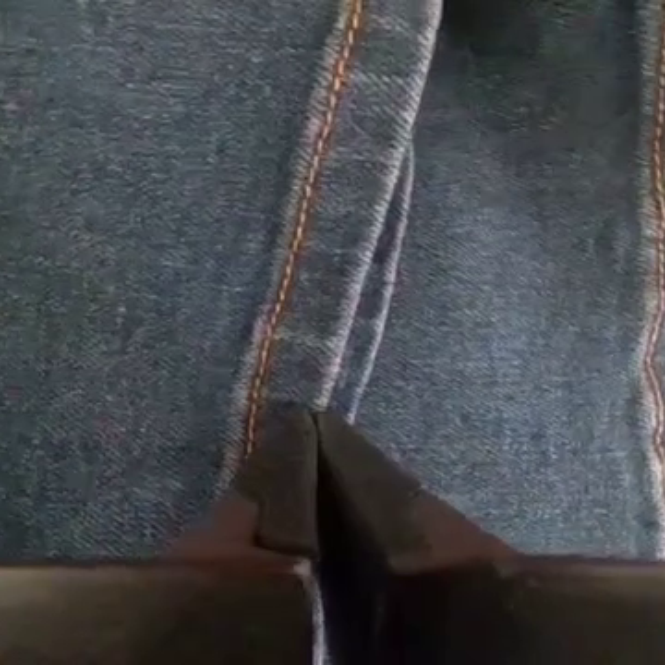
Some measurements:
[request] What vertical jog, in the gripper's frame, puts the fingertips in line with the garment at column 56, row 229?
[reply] 1.4 inches up
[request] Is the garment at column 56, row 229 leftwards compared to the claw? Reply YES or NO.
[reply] YES
